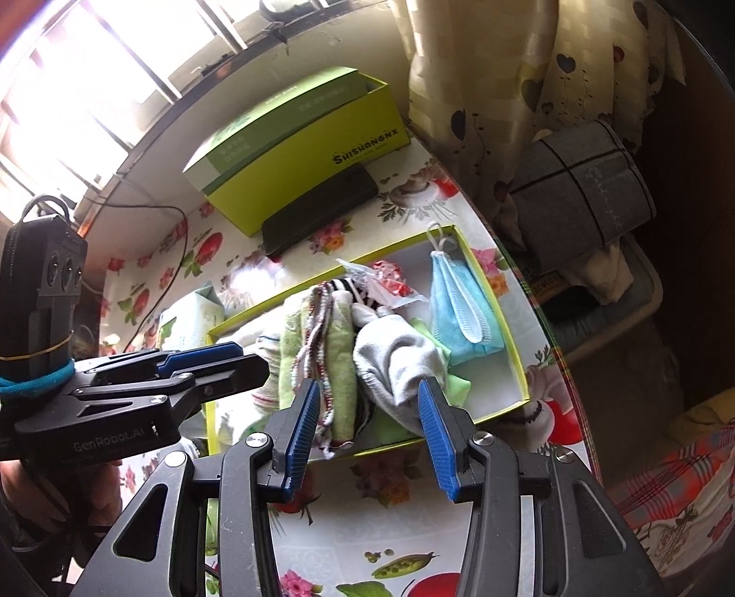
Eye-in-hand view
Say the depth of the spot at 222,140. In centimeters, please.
26.1
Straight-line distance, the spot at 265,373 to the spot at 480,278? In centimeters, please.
16.2
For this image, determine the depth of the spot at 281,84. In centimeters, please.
33.4
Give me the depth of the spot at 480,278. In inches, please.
7.8
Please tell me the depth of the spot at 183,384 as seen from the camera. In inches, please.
4.1
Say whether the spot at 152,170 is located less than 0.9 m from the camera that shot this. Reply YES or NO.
YES.
